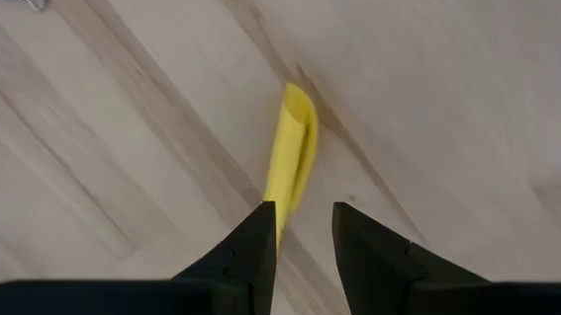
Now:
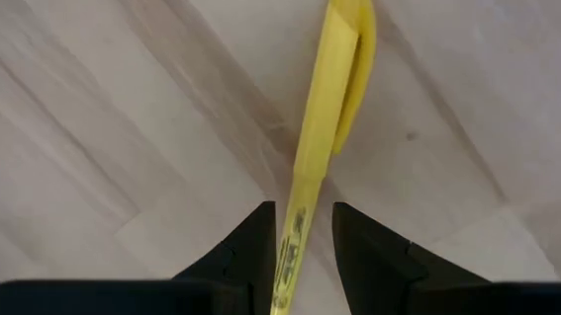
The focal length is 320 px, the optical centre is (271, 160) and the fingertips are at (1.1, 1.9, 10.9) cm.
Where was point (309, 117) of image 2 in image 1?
[270, 185]
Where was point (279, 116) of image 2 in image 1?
[249, 180]
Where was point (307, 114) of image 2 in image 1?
[269, 180]
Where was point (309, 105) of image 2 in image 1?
[270, 176]
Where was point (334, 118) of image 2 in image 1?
[289, 183]
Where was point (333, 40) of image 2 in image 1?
[286, 132]
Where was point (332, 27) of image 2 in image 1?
[285, 121]
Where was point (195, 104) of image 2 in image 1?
[184, 168]
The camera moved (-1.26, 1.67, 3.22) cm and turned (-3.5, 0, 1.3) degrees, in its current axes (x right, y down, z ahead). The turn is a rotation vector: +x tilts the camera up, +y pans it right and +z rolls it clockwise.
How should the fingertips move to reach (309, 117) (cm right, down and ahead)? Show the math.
Match in image 1: (270, 185)
Lens distortion: small
Without the rotation = (270, 185) rotated by (3.5, 0, -1.3) degrees = (270, 165)
Shift in y = 165 - 117 = 48 px
Pixels from centre = 165 - 160 = 5 px
Depth = (focal length * move down - pixels from centre * move ahead) / shift = (320 * 1.67 - 5 * 3.22) / 48 = (534.4 - 16.1) / 48 = 518.3 / 48 = 10.8 cm
Right of the camera = (x - centre x) * depth / focal length = (309 - 271) * 10.8 / 320 = 1.3 cm
Down from the camera = (y - centre y) * depth / focal length = (117 - 160) * 10.8 / 320 = -1.5 cm
From the fingertips = (right, down, depth) - fingertips = (1.3, -1.5, 10.8) - (1.1, 1.9, 10.9) = (0.2, -3.4, -0.1) cm
Would closing now pinch that exact spot? no
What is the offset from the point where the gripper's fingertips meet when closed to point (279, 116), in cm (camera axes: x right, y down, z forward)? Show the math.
Match in image 1: (249, 180)
Lens distortion: small
Without the rotation = (249, 180) rotated by (3.5, 0, -1.3) degrees = (249, 161)
Shift in y = 161 - 116 = 45 px
Pixels from centre = 161 - 160 = 1 px
Depth = (focal length * move down - pixels from centre * move ahead) / shift = (320 * 1.67 - 1 * 3.22) / 45 = (534.4 - 3.22) / 45 = 531.18 / 45 = 11.8 cm
Right of the camera = (x - centre x) * depth / focal length = (279 - 271) * 11.8 / 320 = 0.3 cm
Down from the camera = (y - centre y) * depth / focal length = (116 - 160) * 11.8 / 320 = -1.6 cm
From the fingertips = (right, down, depth) - fingertips = (0.3, -1.6, 11.8) - (1.1, 1.9, 10.9) = (-0.8, -3.5, 0.9) cm
Would closing now pinch that exact spot? no
